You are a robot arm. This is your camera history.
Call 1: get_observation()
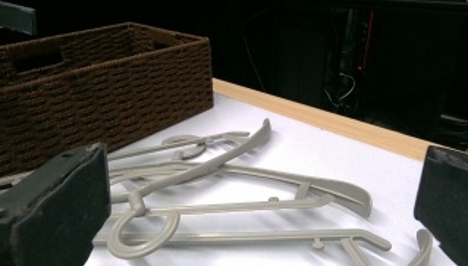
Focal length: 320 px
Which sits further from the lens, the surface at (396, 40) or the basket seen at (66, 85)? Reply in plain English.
The surface at (396, 40) is further.

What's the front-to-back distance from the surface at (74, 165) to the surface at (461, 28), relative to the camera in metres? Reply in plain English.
About 1.199 metres further away.

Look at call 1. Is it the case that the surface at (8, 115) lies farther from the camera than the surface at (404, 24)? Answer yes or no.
No.

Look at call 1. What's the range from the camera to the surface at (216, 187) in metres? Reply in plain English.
Its depth is about 0.377 metres.

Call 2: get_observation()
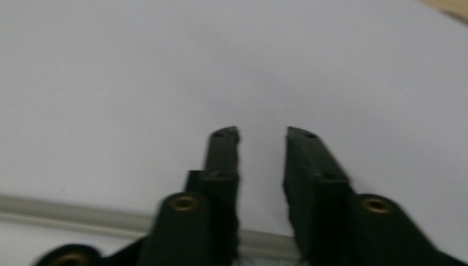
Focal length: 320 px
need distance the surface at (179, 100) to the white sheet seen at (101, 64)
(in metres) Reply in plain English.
It comes to 0.053 metres.

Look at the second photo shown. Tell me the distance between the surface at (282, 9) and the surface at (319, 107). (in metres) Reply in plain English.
My estimate is 0.075 metres.

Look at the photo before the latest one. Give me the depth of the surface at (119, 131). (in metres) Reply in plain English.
Depth: 0.451 metres.

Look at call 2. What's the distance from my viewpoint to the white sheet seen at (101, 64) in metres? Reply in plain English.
0.185 metres or so.

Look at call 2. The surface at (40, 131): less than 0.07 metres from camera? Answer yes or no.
No.

